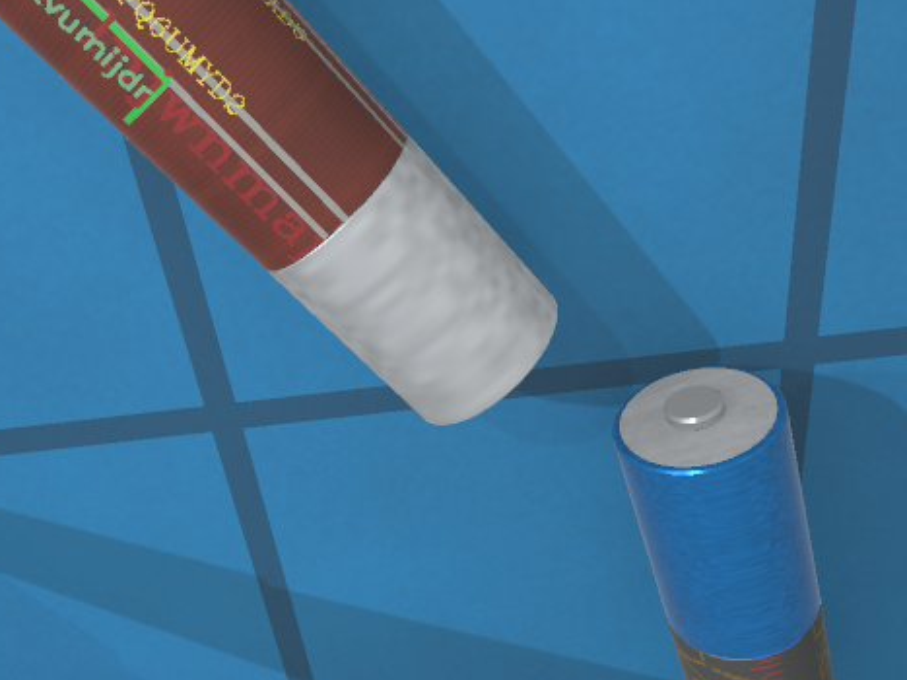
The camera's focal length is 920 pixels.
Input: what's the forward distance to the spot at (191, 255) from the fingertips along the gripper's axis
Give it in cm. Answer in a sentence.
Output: The gripper's remaining advance to be level with the spot at (191, 255) is 0.9 centimeters.
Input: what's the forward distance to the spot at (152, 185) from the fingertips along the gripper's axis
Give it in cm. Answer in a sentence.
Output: The gripper's remaining advance to be level with the spot at (152, 185) is 0.9 centimeters.
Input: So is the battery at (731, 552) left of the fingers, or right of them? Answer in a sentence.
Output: For alignment with the battery at (731, 552), the direction of travel is right.
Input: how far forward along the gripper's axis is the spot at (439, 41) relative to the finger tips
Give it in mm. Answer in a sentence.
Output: The approach-axis offset between the TCP and the spot at (439, 41) is 8 millimeters.
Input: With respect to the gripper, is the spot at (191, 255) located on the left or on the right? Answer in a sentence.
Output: In this image, the spot at (191, 255) sits on the gripper's left.
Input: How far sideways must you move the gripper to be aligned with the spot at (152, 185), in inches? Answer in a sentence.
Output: Centering the tool tip on the spot at (152, 185) calls for a sideways translation of 0.8 inches to the left.
